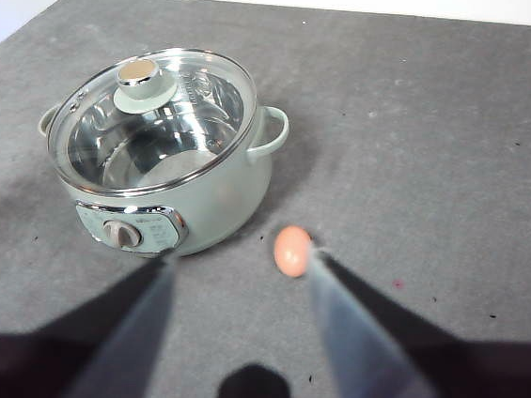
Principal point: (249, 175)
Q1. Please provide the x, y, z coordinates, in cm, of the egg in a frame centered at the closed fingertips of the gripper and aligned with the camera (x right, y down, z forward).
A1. (4.7, 4.6, 31.8)

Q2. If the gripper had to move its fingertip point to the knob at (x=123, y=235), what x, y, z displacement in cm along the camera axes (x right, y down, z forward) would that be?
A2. (-12.6, 3.4, 29.2)

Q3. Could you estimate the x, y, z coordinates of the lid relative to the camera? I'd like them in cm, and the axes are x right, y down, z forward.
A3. (-11.6, -7.5, 54.9)

